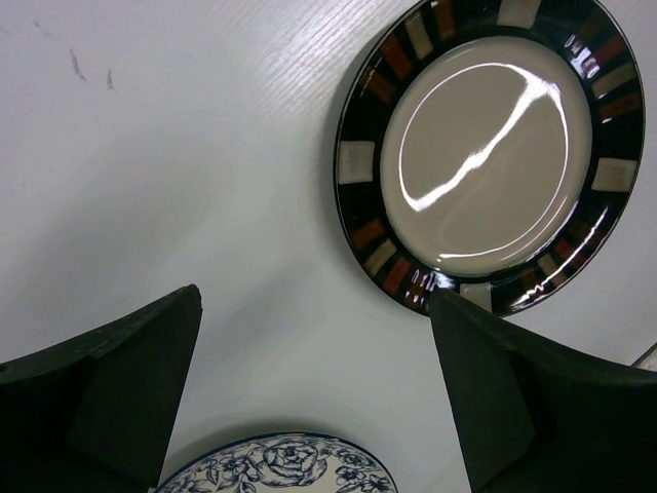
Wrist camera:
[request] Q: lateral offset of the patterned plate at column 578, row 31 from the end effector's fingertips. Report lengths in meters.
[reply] The horizontal offset in the image from the tool tip to the patterned plate at column 578, row 31 is 0.162 meters right.
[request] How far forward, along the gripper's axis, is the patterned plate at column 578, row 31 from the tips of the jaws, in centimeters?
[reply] Looking down the gripper's axis, the fingertips are behind the patterned plate at column 578, row 31 by 18.0 centimeters.
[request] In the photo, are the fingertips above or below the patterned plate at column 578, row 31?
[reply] In the photo, the fingertips are below the patterned plate at column 578, row 31.
